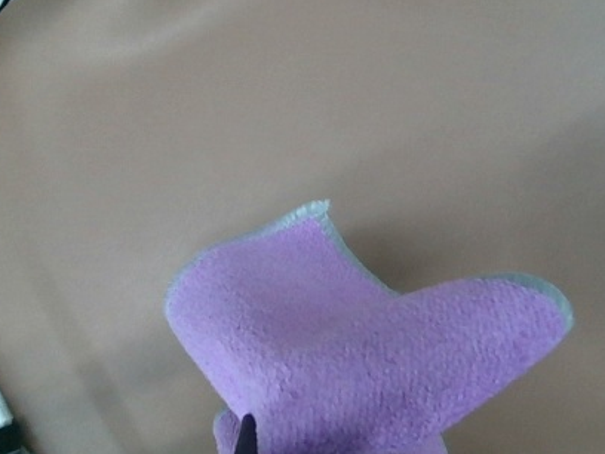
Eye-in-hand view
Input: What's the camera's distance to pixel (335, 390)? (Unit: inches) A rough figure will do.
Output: 5 inches
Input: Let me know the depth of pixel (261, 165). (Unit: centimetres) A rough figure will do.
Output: 48 centimetres
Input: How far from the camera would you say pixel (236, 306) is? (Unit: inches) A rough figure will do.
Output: 7 inches
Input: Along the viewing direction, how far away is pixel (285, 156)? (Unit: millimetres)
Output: 466 millimetres
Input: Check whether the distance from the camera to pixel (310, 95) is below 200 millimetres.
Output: nope
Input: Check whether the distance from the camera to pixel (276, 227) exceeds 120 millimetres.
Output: yep
